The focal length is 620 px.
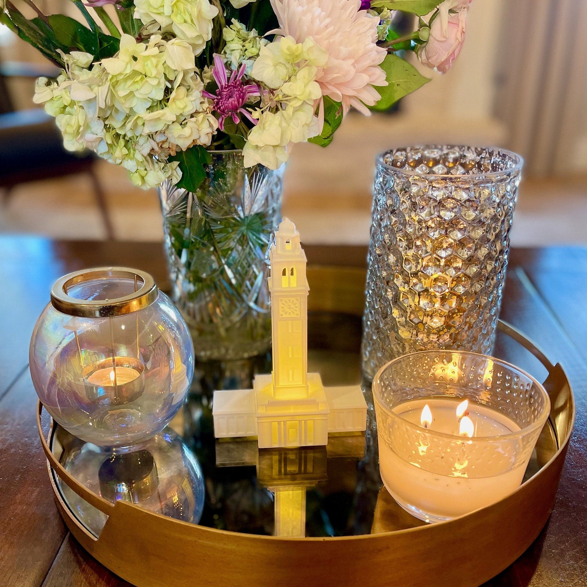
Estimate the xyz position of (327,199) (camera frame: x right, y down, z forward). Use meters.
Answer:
(0.15, -0.42, 2.76)

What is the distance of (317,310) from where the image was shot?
0.80m

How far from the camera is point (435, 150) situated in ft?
2.04

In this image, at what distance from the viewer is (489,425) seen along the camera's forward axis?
48 centimetres

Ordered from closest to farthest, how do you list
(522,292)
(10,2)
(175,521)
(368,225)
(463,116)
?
(175,521) → (10,2) → (522,292) → (368,225) → (463,116)

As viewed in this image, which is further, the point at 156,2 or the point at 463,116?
the point at 463,116

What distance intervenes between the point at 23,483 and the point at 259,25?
423 mm

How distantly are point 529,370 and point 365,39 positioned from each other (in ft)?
1.23

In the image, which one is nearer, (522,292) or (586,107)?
(522,292)

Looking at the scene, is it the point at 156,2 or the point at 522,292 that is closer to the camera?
the point at 156,2

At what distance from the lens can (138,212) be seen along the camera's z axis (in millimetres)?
2600

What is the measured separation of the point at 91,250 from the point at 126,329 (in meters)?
0.50

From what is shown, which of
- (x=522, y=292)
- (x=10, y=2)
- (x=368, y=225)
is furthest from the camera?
(x=368, y=225)

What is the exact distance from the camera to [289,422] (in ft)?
1.70

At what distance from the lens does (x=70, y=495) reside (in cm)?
47

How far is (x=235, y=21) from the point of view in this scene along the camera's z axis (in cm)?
46

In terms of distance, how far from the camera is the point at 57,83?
0.48 metres

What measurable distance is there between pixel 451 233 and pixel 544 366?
0.58 ft

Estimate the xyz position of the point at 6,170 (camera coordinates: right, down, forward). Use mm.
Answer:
(-791, -340, 1703)

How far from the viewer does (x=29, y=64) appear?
2.47 meters

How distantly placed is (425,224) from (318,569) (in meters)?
0.29

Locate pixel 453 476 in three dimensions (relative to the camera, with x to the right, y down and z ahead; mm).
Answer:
(104, 119, 402)

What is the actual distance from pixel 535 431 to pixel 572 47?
2.79 m
